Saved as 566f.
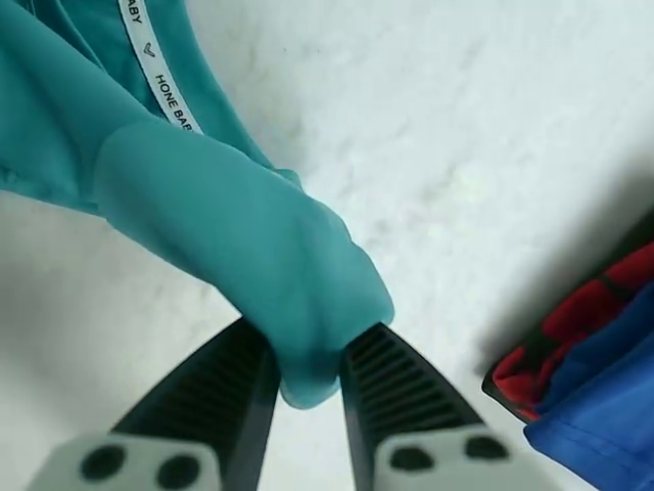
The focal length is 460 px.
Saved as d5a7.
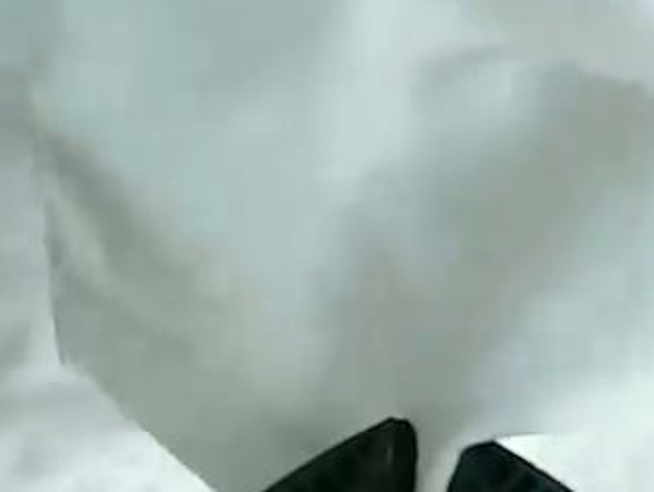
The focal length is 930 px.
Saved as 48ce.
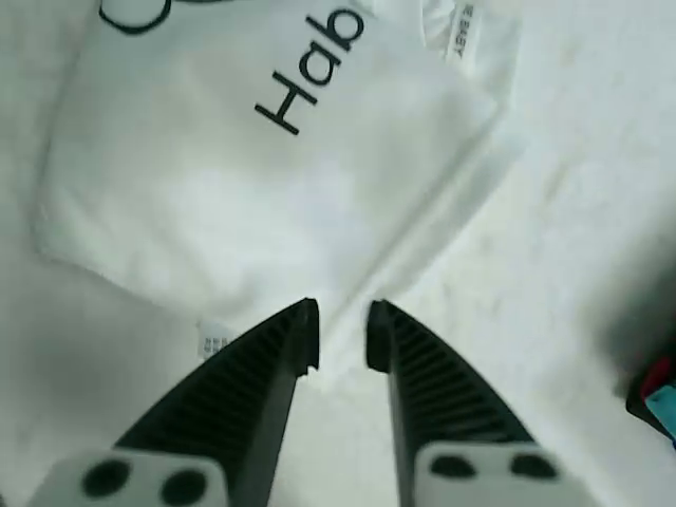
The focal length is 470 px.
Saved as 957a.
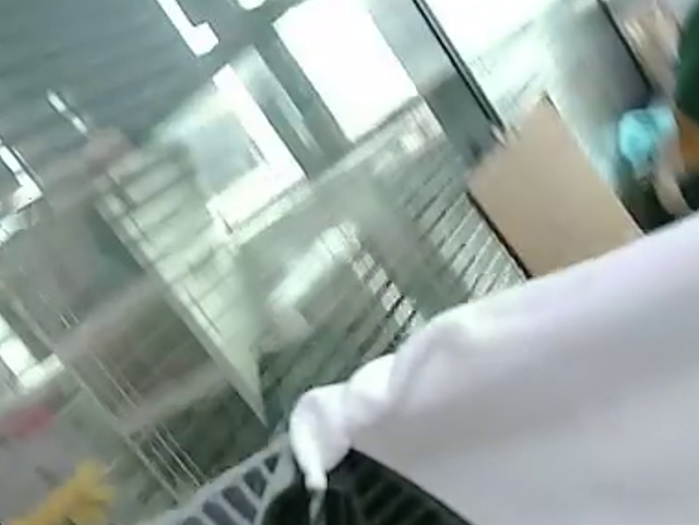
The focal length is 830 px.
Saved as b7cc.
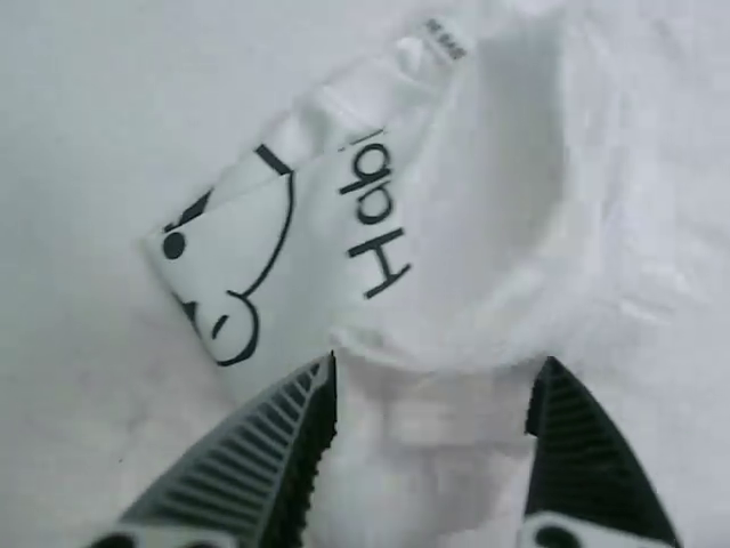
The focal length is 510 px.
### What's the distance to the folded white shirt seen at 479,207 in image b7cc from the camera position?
That's 186 mm.

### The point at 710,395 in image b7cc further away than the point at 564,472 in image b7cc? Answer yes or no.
yes

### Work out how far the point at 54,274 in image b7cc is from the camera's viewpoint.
About 207 mm.

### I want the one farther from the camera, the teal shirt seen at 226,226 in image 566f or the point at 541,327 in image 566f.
The point at 541,327 in image 566f.

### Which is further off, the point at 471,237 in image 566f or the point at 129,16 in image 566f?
The point at 471,237 in image 566f is further.

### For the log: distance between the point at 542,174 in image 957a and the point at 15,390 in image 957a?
Approximately 1006 mm.

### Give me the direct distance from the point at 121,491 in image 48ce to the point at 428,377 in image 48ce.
Around 61 mm, point to point.

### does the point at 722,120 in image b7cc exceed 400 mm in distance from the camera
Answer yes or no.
no

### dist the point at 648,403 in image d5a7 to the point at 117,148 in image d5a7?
Somewhere around 151 mm.

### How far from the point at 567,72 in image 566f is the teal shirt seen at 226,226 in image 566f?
approx 167 mm

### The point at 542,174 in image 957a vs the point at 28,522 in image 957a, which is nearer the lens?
The point at 28,522 in image 957a sits closer.

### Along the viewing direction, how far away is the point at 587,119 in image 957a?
Estimated at 1877 mm.

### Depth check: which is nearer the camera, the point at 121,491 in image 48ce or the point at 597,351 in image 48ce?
the point at 121,491 in image 48ce

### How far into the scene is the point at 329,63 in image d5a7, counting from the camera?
That's 237 mm.

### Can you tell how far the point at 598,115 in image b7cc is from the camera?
I'd estimate 180 mm.

